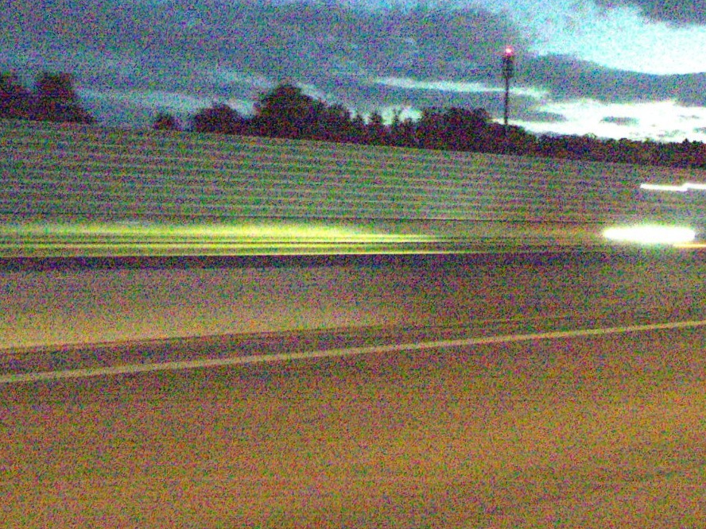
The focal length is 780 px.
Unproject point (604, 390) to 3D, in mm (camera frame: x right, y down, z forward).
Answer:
(2277, 1090, 7290)

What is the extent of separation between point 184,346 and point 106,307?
3.15 feet

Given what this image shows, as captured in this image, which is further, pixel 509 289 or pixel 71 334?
pixel 509 289

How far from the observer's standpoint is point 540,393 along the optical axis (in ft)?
23.2

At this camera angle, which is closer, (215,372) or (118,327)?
(215,372)

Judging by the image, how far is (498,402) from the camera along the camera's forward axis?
6661 mm

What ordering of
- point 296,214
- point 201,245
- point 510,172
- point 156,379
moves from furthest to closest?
point 510,172
point 296,214
point 201,245
point 156,379

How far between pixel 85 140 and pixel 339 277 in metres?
19.6

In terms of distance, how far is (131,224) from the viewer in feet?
91.8

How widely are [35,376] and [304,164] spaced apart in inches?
988

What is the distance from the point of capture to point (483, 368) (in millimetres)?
8159

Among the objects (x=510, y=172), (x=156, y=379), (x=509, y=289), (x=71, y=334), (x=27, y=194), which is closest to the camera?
(x=156, y=379)

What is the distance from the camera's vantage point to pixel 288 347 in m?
9.13

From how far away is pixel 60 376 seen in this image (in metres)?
7.18

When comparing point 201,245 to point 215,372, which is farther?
point 201,245

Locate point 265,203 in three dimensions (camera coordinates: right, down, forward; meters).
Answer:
(-3.49, -2.34, 30.98)

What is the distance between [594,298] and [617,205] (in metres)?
31.2

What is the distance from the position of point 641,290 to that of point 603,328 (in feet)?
8.28

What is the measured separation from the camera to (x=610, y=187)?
41.9 m

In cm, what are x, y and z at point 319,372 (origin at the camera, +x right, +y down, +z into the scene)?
(-34, 101, 775)

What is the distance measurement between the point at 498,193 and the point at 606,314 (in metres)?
25.3

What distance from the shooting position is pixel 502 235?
37.6 m

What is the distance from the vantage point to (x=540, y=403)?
6.73 m
